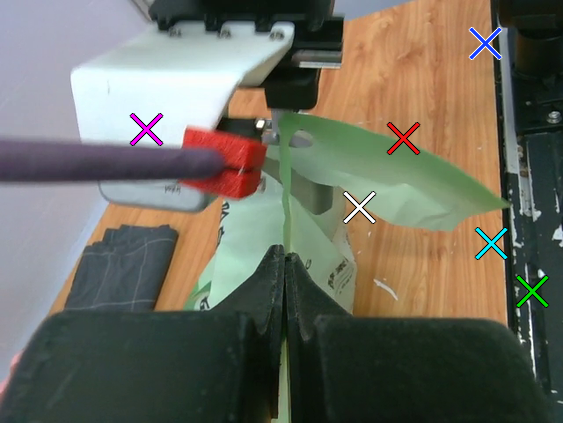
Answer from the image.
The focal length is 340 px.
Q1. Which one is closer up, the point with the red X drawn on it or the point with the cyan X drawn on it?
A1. The point with the cyan X drawn on it

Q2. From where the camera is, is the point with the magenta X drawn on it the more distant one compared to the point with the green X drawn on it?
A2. No

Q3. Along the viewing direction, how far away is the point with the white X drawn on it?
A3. 0.435 metres

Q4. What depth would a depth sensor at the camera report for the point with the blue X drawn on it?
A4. 0.485 metres

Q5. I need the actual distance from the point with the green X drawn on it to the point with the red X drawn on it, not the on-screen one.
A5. 0.239 metres

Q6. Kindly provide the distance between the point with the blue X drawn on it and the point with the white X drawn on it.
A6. 0.308 metres

